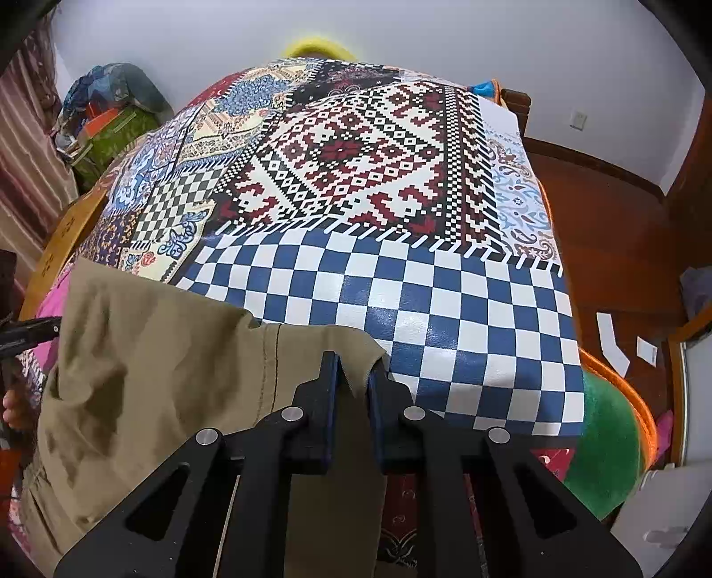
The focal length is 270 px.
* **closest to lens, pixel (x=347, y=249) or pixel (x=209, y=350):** pixel (x=209, y=350)
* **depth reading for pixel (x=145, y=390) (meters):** 0.109
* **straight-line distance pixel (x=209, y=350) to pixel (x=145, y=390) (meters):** 0.047
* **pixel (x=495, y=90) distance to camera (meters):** 0.397
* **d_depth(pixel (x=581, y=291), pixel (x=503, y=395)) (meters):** 0.548
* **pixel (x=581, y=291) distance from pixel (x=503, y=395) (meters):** 0.878
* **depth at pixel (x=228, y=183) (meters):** 0.204
